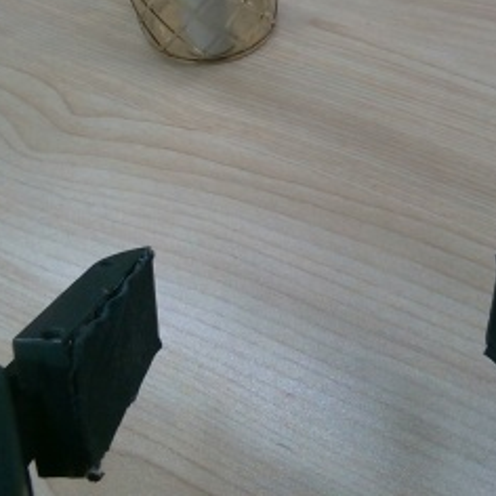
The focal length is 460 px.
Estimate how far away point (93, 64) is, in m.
0.226
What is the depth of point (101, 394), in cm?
7.1
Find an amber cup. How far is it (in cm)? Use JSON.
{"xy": [200, 24], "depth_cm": 20.7}
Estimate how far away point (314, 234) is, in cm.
17.2
